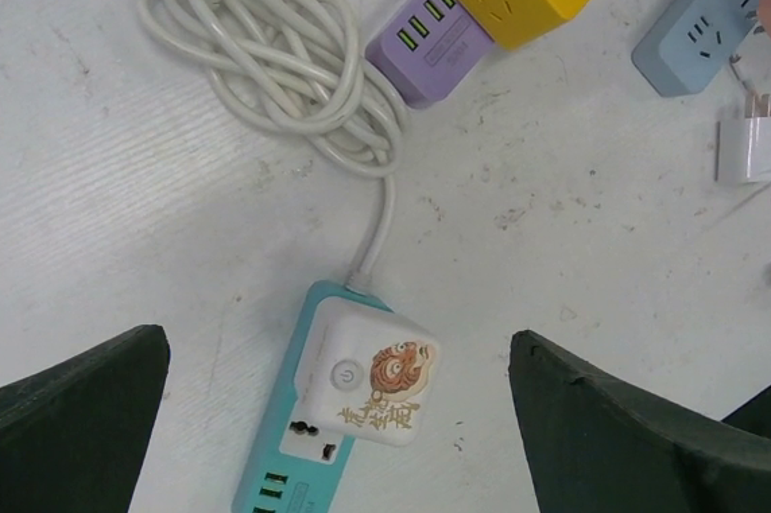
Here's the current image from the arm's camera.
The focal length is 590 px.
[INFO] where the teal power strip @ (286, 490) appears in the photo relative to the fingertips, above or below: below
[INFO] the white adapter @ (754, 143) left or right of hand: right
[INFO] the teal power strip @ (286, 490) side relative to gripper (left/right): left
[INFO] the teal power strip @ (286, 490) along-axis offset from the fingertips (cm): 3.3
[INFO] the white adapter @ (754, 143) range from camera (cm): 37.6
